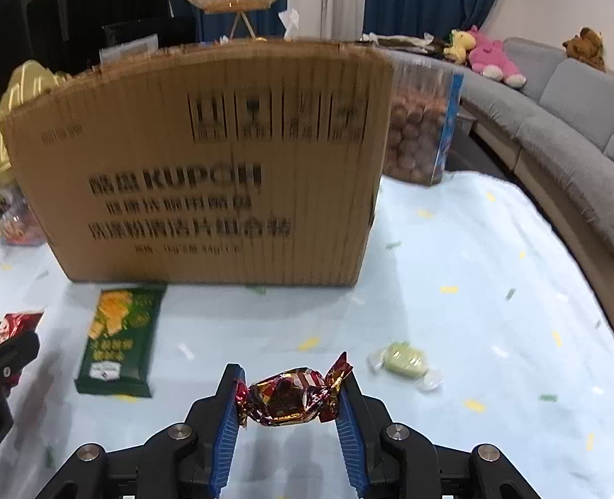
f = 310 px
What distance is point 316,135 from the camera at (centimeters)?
Roughly 14.3 centimeters.
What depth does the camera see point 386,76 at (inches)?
It's roughly 4.8 inches from the lens.
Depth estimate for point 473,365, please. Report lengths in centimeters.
17.4 centimeters from the camera.
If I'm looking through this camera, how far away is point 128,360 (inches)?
Roughly 6.0 inches.
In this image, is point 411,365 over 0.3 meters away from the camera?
No.
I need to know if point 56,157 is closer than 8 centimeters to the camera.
No.
